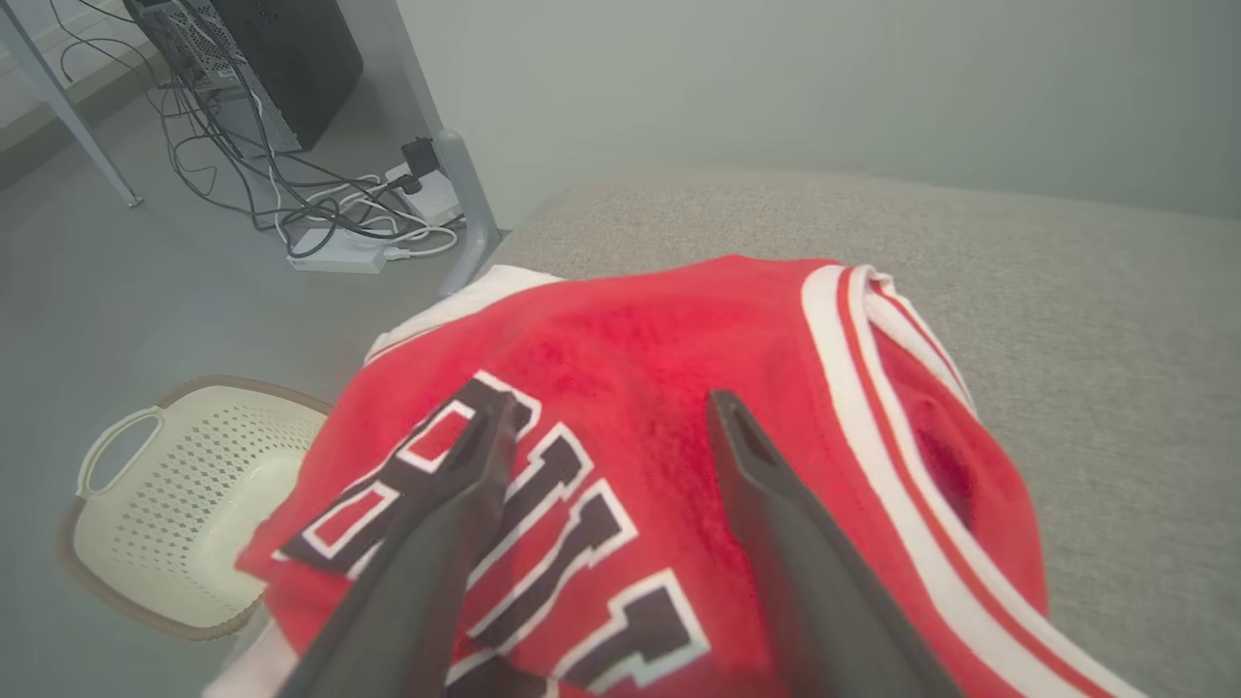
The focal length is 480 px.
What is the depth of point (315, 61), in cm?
115.1
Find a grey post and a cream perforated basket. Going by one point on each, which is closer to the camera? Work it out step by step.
Grey post: at (467, 184), depth ≈ 67.0 cm
Cream perforated basket: at (166, 503), depth ≈ 50.9 cm
Compare the depths: 50.9 < 67.0
Answer: cream perforated basket
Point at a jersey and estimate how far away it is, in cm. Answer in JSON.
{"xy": [680, 388], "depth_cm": 12.1}
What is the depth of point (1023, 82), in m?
0.414
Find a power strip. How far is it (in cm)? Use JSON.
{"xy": [338, 258], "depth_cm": 82.6}
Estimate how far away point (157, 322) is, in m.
0.821
